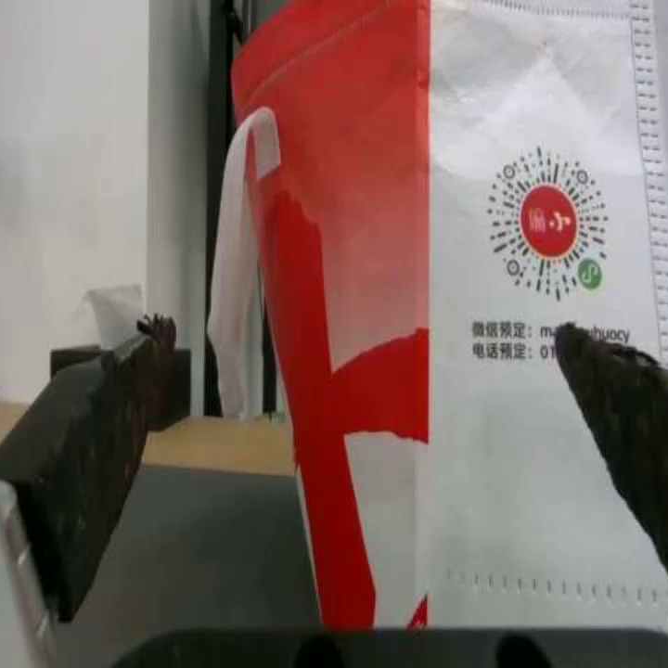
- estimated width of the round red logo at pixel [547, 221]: 22 mm
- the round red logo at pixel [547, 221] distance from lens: 177 mm
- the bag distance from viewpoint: 180 mm
